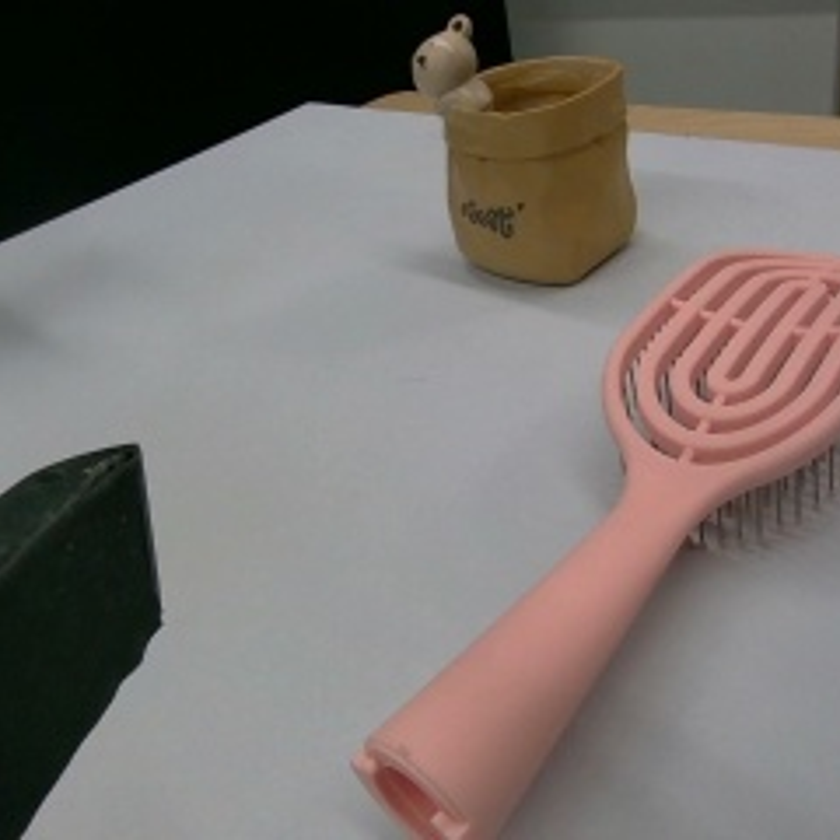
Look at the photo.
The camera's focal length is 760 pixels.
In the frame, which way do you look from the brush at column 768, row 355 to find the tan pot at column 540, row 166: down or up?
Up
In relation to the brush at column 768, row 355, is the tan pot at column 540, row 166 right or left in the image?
Left
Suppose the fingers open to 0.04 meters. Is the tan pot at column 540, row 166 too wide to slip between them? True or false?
True
